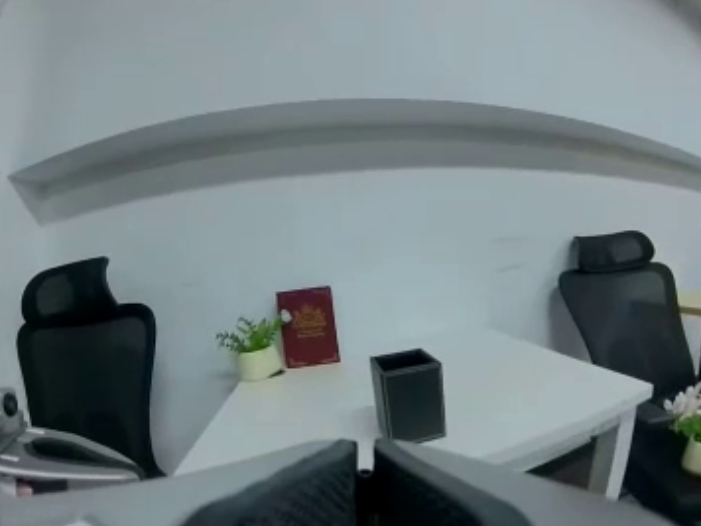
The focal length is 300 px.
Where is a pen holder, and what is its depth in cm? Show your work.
Location: (406, 394)
Endpoints: (374, 399), (443, 394)
Size in the image = √((443 - 374)² + (399 - 394)²) = 69 px
Real size ≈ 9.5 cm
Depth = focal length · real size / size in the image = 300 · 9.5 / 69 = 41.3 cm
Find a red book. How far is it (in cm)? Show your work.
Location: (310, 324)
Endpoints: (279, 331), (336, 324)
Size in the image = √((336 - 279)² + (331 - 324)²) = 57 px
Real size ≈ 16.4 cm
Depth = focal length · real size / size in the image = 300 · 16.4 / 57 = 86.3 cm
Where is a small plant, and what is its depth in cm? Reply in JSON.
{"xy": [254, 341], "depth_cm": 78.7}
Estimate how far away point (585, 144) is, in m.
1.056
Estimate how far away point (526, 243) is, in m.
1.020
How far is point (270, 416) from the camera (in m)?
0.542
